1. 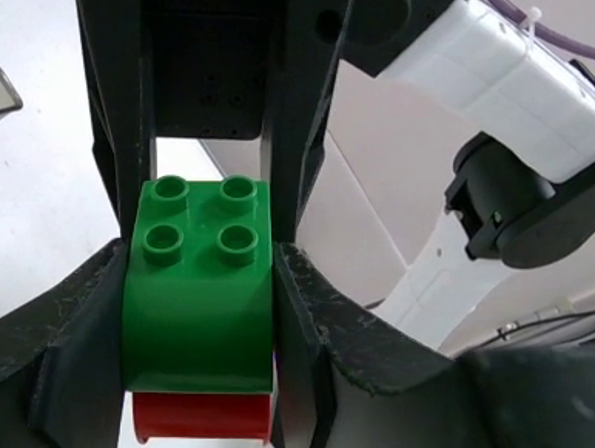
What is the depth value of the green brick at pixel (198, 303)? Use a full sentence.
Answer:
The green brick at pixel (198, 303) lies at roughly 4.9 in from the camera.
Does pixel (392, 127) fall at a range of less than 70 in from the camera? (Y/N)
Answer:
Y.
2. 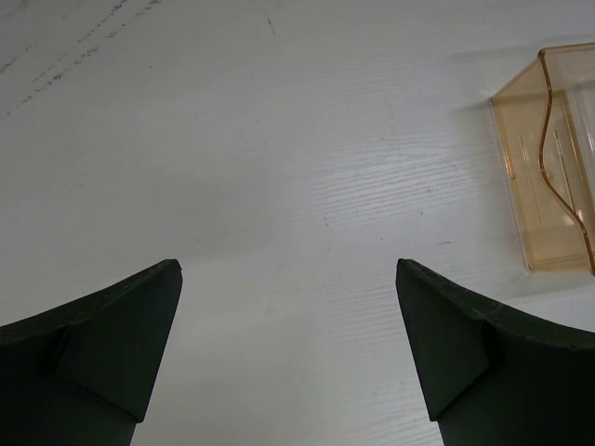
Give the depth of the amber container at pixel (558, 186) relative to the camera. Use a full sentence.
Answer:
From where the picture was taken, the amber container at pixel (558, 186) is about 12.1 in away.
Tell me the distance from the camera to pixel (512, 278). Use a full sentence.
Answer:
From the viewpoint of this photo, pixel (512, 278) is 11.6 in away.
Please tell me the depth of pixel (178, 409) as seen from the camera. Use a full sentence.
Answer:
From the viewpoint of this photo, pixel (178, 409) is 10.4 in away.
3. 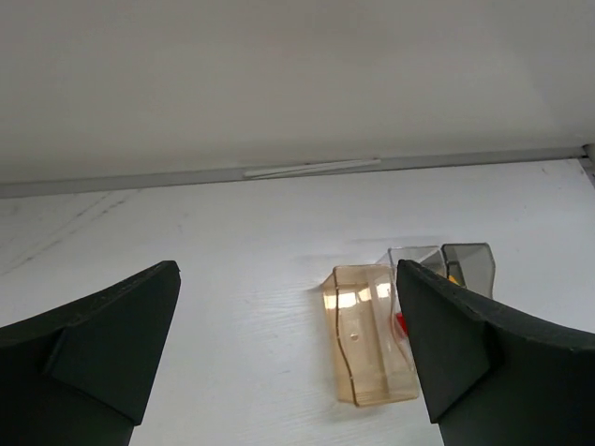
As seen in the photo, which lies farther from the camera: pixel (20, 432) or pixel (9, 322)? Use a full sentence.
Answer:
In this photo, of pixel (20, 432) and pixel (9, 322), the more distant one is pixel (9, 322).
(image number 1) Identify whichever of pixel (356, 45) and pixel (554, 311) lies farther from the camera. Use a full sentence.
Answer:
Between pixel (356, 45) and pixel (554, 311), the one lying at greater depth is pixel (554, 311).
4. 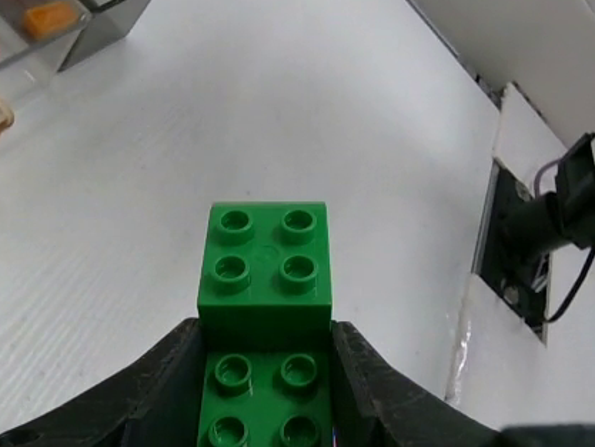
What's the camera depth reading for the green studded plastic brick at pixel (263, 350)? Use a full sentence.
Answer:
The z-distance from the camera to the green studded plastic brick at pixel (263, 350) is 5.4 in.
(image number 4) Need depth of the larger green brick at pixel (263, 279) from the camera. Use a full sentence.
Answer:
Measured from the camera, the larger green brick at pixel (263, 279) is 5.3 in away.
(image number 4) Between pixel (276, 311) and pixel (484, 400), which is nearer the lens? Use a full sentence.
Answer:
Of pixel (484, 400) and pixel (276, 311), the one in front from the camera's view is pixel (276, 311).
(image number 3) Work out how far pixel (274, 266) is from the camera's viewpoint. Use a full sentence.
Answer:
From the lens, pixel (274, 266) is about 19.8 in away.
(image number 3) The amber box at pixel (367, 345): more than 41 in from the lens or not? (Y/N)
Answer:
N.
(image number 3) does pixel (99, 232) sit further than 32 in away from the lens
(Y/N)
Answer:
N.
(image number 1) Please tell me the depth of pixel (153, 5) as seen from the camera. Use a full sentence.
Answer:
Seen from the camera, pixel (153, 5) lies at a depth of 6.8 in.
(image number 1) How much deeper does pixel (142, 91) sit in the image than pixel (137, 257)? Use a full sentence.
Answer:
The difference in camera distance, pixel (142, 91) minus pixel (137, 257), is 1.2 in.
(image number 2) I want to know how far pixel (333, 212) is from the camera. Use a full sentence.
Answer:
The distance between the lens and pixel (333, 212) is 11.4 in.
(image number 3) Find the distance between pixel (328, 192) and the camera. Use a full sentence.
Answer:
The picture puts pixel (328, 192) at a depth of 22.6 in.
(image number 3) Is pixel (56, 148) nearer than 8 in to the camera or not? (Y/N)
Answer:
N.
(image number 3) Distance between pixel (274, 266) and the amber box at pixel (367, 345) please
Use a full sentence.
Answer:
The real-world distance between pixel (274, 266) and the amber box at pixel (367, 345) is approximately 6.4 in.
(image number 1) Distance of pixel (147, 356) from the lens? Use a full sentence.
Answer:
The camera's distance to pixel (147, 356) comes out to 4.9 in.
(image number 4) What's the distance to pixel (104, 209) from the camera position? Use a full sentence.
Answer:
Pixel (104, 209) is at a depth of 13.3 in.
